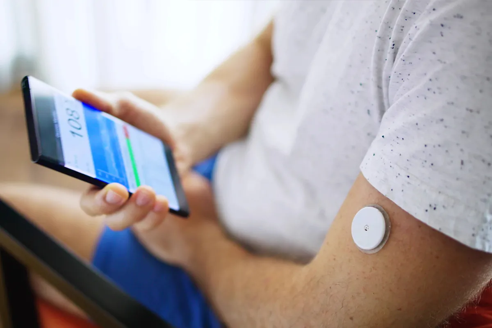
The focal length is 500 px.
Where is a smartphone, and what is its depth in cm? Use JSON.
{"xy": [96, 145], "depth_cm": 38.4}
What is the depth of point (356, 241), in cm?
32.0
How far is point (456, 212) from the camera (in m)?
0.282
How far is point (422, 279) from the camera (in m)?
0.301
